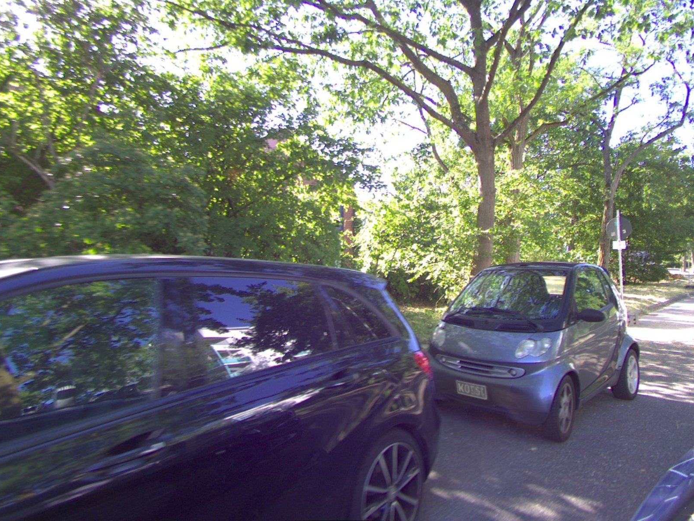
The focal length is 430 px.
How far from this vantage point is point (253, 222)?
716cm

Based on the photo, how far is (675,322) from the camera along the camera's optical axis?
11216 millimetres

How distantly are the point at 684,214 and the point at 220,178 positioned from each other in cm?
3153

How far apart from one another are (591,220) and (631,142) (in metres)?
6.36

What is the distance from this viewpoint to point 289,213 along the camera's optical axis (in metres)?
7.55

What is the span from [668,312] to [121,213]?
50.6 ft

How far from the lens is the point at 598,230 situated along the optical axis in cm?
2596

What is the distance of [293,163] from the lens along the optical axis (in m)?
7.78

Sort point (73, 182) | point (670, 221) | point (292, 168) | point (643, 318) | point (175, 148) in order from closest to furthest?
point (73, 182), point (175, 148), point (292, 168), point (643, 318), point (670, 221)

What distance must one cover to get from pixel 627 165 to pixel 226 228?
23029mm

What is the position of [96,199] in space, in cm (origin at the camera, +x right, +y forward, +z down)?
(-258, 437, -61)

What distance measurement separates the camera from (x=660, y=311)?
14.1m

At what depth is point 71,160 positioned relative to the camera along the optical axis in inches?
174

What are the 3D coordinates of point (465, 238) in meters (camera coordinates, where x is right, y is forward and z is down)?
(2.74, 10.07, -0.49)

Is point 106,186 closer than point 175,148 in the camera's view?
Yes

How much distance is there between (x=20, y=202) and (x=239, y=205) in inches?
191

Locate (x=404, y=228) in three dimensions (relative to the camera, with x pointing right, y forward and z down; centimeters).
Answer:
(130, 969, -70)

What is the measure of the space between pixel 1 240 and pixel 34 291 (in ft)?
10.3

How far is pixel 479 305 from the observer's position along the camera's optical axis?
14.8ft

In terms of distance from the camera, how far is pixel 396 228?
9.94m

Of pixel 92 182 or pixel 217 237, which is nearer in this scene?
pixel 92 182

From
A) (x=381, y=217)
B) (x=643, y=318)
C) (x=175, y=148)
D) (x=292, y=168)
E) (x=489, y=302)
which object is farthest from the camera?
(x=643, y=318)

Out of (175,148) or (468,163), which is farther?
(468,163)
